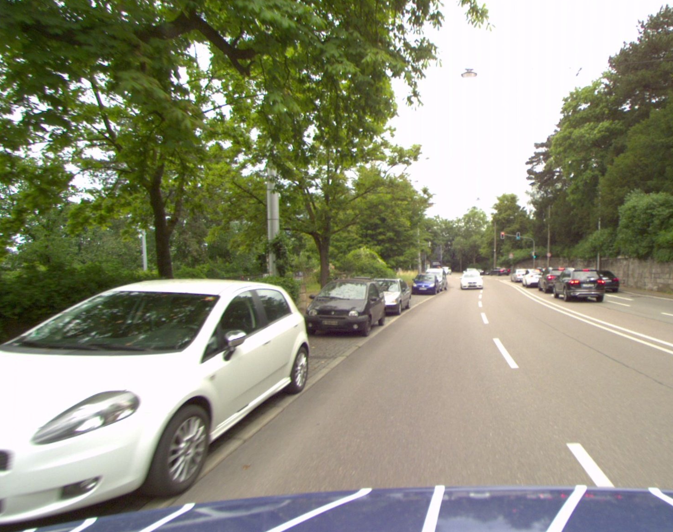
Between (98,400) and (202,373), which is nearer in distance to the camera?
(98,400)

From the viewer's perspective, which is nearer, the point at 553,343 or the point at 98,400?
the point at 98,400

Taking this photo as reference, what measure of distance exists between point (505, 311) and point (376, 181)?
8260mm

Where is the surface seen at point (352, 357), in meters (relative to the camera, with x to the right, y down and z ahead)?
(0.40, 1.87, 8.62)

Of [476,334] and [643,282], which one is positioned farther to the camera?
[643,282]

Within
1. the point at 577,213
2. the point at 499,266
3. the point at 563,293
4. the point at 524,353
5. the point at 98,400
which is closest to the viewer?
the point at 98,400

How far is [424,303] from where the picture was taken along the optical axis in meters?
22.0

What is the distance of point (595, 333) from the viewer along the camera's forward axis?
9.48 m

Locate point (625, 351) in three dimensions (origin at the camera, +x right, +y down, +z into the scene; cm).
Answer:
(572, 171, 717)

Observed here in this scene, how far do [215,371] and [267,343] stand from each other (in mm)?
1050

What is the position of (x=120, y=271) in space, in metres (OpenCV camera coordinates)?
(-14.98, 0.50, 35.57)

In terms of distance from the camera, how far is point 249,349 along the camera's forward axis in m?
4.50

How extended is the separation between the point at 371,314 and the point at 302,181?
8.90m

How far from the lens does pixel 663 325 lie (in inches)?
402

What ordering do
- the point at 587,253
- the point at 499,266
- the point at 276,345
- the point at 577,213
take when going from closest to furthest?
the point at 276,345
the point at 587,253
the point at 577,213
the point at 499,266

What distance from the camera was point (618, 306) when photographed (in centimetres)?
1569

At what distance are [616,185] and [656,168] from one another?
539cm

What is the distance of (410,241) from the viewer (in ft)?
108

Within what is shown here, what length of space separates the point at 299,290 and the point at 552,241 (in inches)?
2193

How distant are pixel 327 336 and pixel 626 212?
25084mm

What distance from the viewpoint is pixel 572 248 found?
45.3 m

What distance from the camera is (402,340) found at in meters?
10.5

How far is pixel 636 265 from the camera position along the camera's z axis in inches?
994
